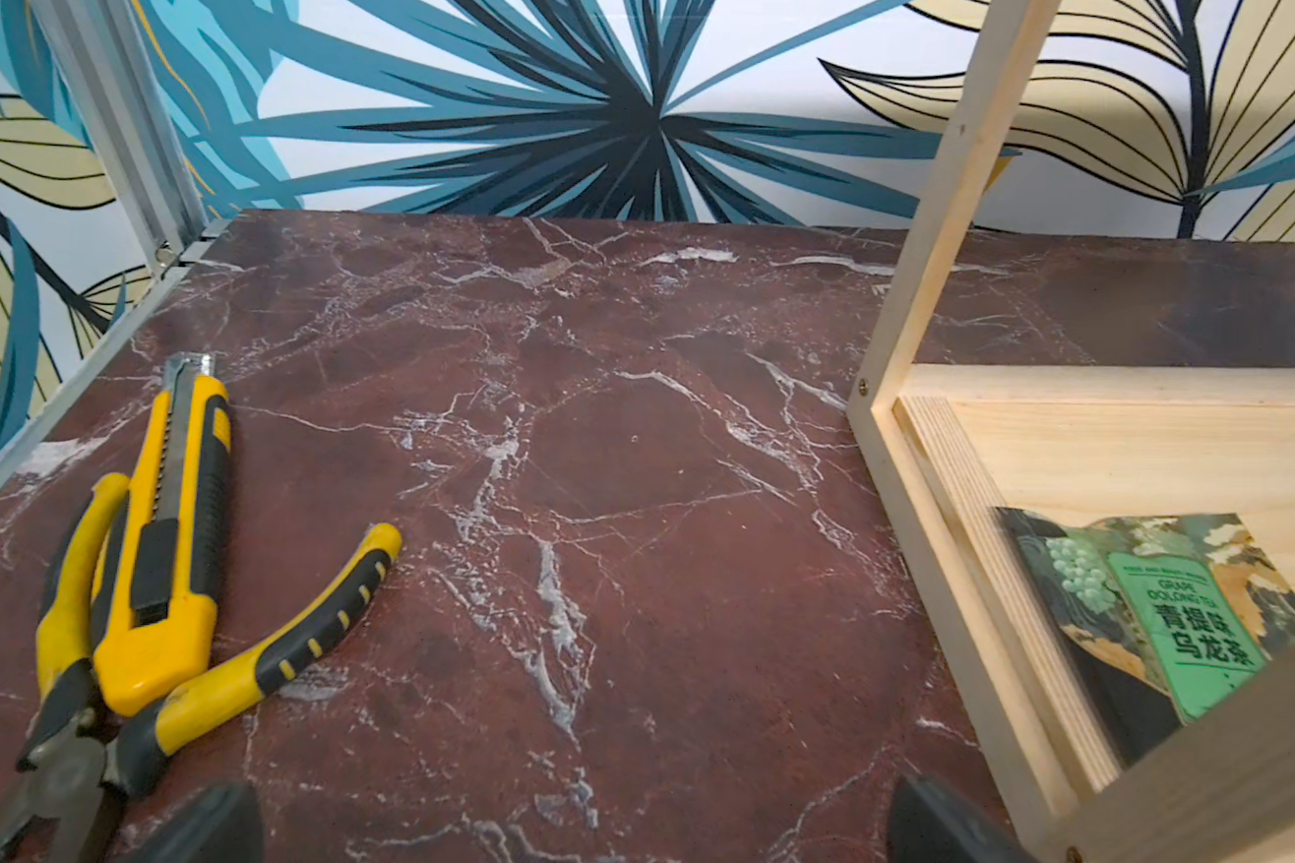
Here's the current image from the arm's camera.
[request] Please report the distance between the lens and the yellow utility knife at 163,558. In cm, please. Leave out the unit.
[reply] 21.2
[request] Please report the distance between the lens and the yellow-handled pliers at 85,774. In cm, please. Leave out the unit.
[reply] 17.3
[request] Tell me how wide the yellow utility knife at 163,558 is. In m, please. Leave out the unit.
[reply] 0.037
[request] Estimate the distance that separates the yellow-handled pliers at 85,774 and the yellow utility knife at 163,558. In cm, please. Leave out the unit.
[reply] 6.0
